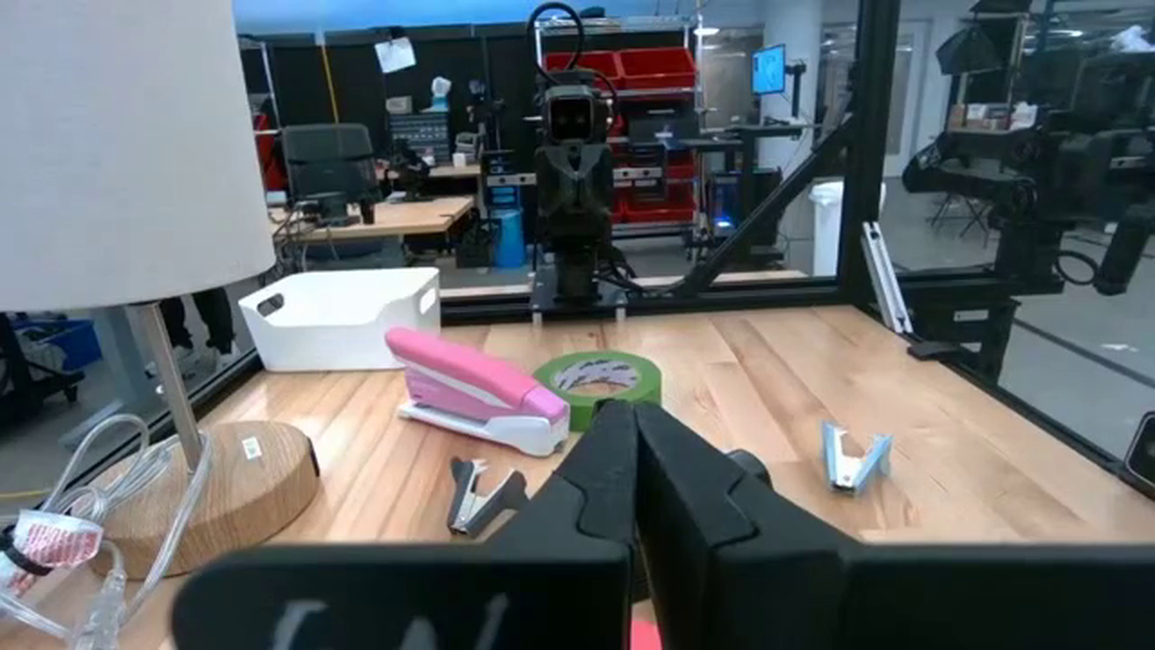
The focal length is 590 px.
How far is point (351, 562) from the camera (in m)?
0.035
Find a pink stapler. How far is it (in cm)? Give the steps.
Position in the image: (479, 398)
Edge pixels: (462, 432), (485, 356)
Span in the image = sqrt((485 - 462)^2 + (432 - 356)^2) = 79 px
Actual span ≈ 6.6 cm
Depth = focal length * actual span / span in the image = 590 * 6.6 / 79 = 49.3 cm
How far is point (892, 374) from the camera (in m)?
0.564
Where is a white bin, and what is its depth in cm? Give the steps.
Position in the image: (322, 327)
Edge pixels: (246, 322), (439, 318)
Span in the image = sqrt((439 - 246)^2 + (322 - 318)^2) = 193 px
Actual span ≈ 20.0 cm
Depth = focal length * actual span / span in the image = 590 * 20.0 / 193 = 61.1 cm
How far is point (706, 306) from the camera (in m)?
0.772
